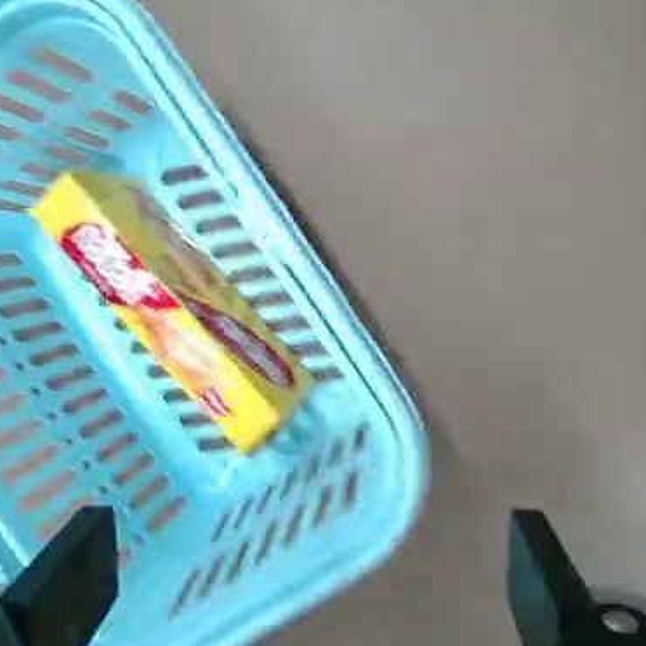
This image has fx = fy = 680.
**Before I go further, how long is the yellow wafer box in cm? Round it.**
20

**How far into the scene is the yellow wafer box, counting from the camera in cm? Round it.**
40

